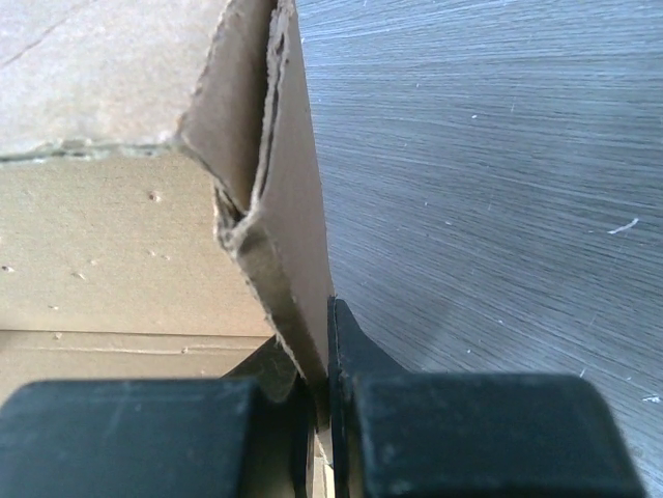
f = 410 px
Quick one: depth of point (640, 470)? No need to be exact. 3 centimeters.
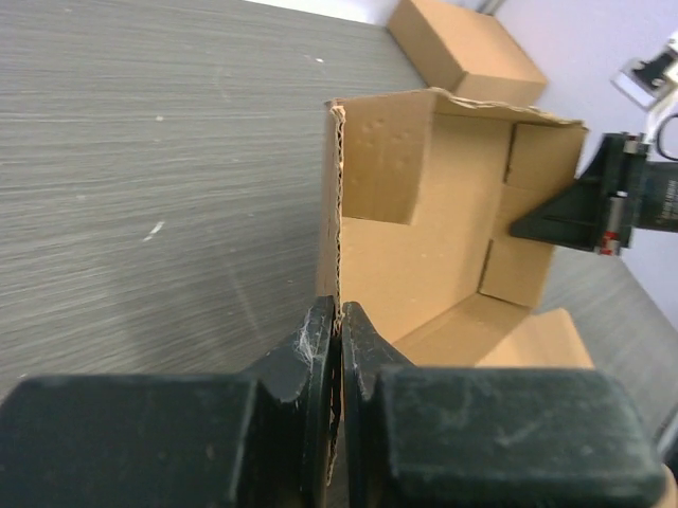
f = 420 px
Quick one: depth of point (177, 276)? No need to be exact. 31 centimeters.
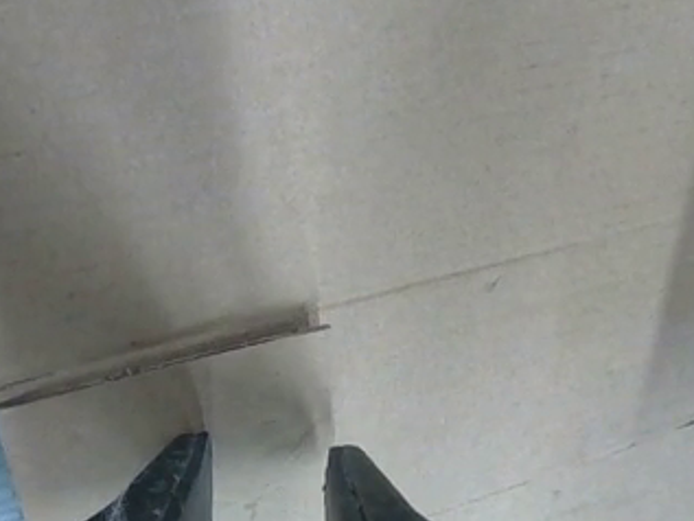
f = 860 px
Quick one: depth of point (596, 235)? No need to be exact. 17 centimeters.
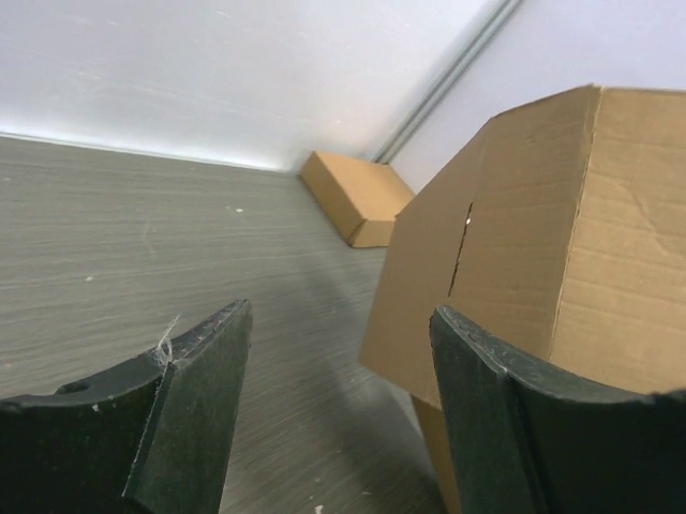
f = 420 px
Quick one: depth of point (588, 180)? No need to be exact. 22 centimeters.
